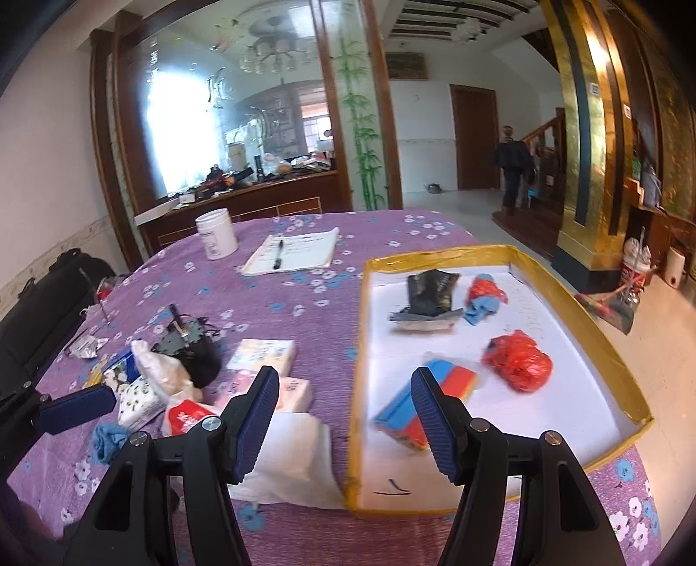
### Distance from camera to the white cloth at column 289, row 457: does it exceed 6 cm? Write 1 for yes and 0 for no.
1

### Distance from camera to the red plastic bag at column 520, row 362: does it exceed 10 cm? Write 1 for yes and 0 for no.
1

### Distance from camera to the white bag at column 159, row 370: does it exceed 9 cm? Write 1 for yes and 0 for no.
1

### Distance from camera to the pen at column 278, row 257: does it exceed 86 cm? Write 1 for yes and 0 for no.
0

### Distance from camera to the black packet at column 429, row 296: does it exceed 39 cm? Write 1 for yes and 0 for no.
0

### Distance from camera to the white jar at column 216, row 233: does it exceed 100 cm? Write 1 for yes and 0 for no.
0

